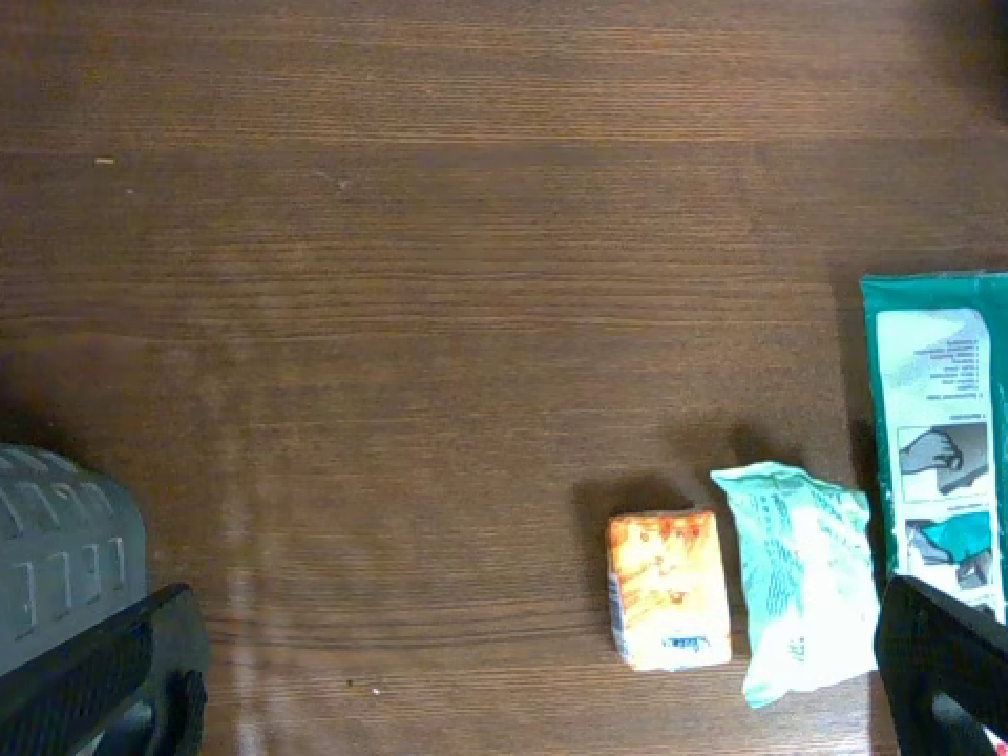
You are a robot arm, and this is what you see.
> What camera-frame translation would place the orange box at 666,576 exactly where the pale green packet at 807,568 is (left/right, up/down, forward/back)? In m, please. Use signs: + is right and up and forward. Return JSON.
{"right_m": 0.064, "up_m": 0.008, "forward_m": -0.015}
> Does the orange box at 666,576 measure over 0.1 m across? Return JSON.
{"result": false}
